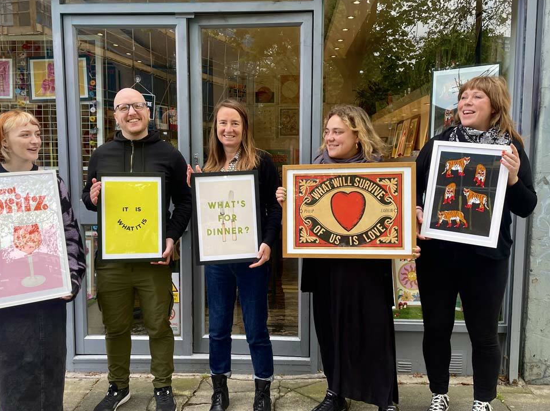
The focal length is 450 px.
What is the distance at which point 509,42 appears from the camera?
356cm

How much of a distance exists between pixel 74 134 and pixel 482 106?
291cm

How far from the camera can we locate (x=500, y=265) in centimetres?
262

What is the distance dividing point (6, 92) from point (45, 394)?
2624mm

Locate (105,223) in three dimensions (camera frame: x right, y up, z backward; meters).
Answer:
(-1.03, -0.11, -2.66)

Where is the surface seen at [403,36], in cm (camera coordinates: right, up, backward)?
(109, 144, -387)

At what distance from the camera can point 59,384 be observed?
259 centimetres

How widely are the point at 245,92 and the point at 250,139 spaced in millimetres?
1040

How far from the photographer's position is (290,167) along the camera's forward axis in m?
2.58

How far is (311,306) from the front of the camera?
3610 millimetres

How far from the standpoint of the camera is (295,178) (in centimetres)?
261

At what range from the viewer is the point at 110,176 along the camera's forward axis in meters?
2.64

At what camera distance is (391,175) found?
2517mm

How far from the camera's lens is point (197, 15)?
3480 mm

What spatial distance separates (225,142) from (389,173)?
0.99 metres

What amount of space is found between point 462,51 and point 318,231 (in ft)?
7.25

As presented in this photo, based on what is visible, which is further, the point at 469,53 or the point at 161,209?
the point at 469,53

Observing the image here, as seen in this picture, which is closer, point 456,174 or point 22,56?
point 456,174

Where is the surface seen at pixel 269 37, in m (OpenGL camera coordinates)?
(-0.05, 1.34, -3.60)

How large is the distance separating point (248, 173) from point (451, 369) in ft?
7.67

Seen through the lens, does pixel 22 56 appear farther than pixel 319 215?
Yes
